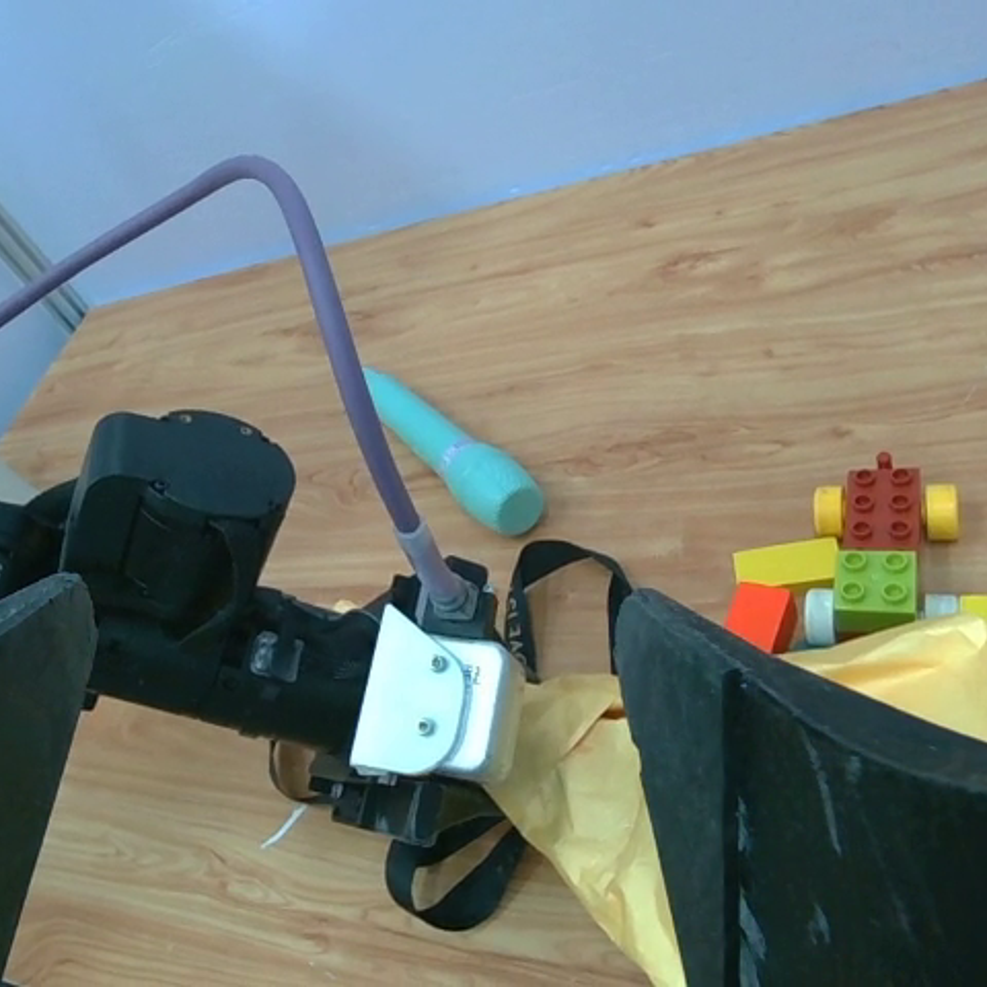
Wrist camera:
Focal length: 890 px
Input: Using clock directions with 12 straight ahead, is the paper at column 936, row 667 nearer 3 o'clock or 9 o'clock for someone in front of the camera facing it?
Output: 9 o'clock
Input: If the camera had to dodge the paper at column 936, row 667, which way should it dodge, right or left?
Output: left
